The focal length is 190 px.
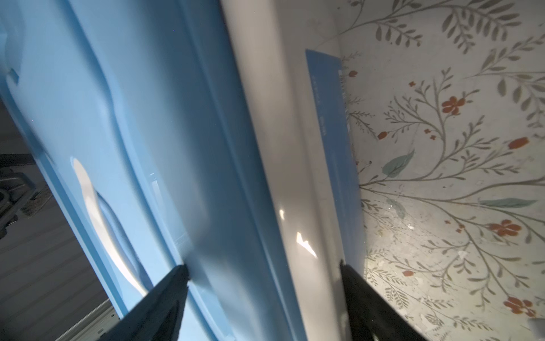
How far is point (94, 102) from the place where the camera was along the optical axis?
0.247 feet

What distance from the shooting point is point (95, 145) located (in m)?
0.091

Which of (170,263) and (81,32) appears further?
(170,263)

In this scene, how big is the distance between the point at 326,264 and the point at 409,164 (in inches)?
6.13

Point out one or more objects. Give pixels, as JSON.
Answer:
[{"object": "white storage box", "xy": [280, 147]}]

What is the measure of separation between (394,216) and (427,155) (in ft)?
0.221

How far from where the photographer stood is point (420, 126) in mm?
166

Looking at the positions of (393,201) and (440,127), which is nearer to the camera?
(440,127)

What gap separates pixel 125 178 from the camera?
0.299ft

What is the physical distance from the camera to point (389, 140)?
182 mm

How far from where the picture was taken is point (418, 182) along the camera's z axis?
7.09 inches

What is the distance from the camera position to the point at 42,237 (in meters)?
0.474

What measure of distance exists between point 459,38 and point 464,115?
0.053 metres

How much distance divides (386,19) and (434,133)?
97 millimetres

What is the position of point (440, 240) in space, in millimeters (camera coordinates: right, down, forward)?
(174, 68, 187)

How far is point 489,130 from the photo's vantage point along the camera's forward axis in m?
0.144

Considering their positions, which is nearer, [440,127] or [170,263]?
[170,263]

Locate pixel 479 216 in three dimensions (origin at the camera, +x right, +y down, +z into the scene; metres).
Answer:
(0.187, 0.041, 0.165)
